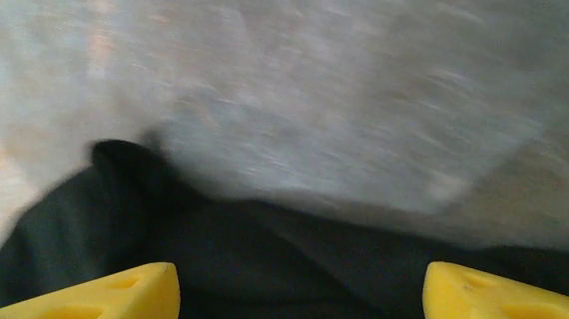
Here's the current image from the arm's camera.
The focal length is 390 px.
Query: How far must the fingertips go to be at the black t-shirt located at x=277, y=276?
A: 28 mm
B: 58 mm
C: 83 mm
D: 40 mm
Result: A: 28 mm
